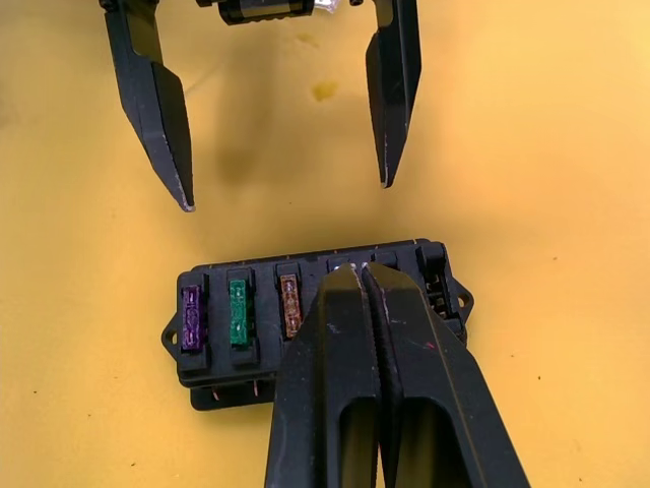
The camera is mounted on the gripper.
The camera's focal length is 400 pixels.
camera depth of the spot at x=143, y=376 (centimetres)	13.9
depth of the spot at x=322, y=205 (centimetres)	16.5
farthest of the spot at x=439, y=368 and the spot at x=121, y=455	spot at x=121, y=455
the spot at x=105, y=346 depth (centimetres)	14.2
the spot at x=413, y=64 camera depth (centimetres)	13.5
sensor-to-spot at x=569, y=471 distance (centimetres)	12.8
